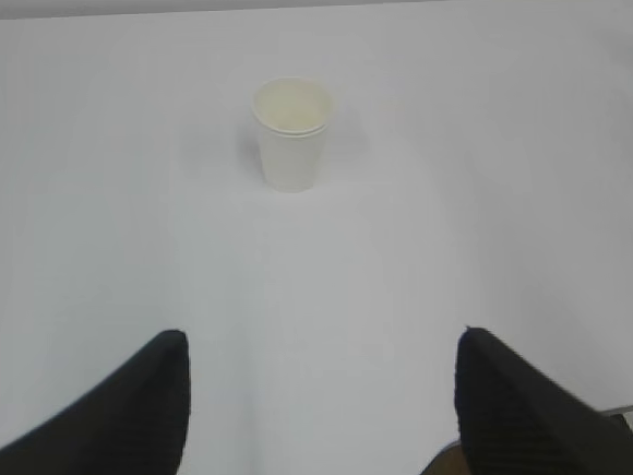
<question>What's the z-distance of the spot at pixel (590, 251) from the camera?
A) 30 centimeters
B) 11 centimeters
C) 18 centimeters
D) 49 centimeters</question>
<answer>D)</answer>
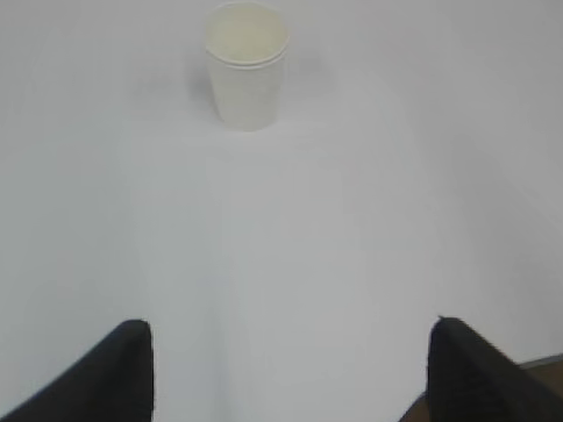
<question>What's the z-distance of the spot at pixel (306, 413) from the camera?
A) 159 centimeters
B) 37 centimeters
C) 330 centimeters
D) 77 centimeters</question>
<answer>B)</answer>
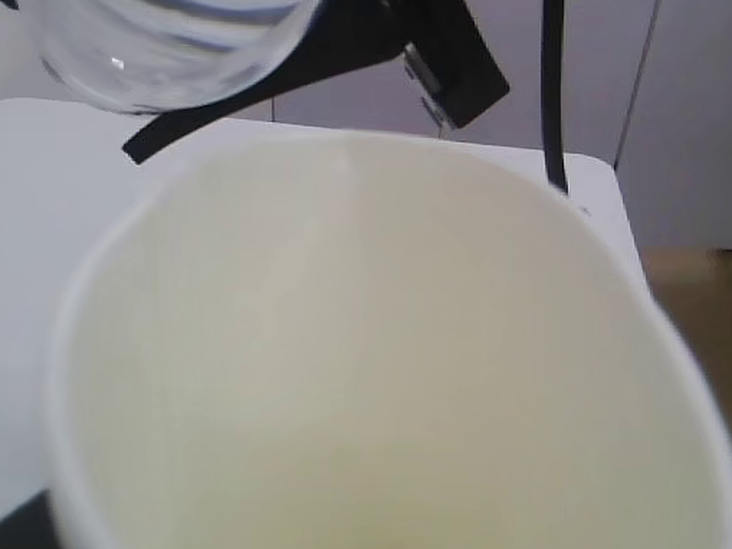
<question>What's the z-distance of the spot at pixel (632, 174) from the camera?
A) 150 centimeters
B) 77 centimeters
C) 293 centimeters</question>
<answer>A)</answer>
